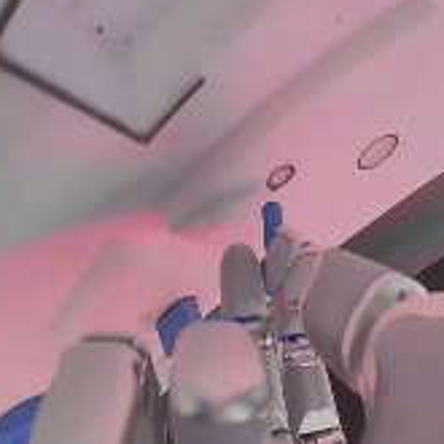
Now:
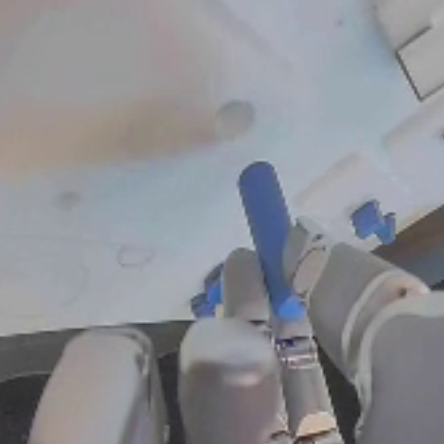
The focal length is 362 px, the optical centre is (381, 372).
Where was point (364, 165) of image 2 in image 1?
[147, 259]
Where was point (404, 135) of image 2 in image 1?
[201, 200]
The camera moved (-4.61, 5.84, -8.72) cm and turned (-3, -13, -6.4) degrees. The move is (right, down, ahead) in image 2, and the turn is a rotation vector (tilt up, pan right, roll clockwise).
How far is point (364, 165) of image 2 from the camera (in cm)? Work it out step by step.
In image 1: (147, 259)
Lens distortion: too large to triangulate
Depth ≈ 22.4 cm
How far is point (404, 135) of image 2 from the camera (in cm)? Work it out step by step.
In image 1: (201, 200)
Lens distortion: too large to triangulate
Depth ≈ 21.0 cm
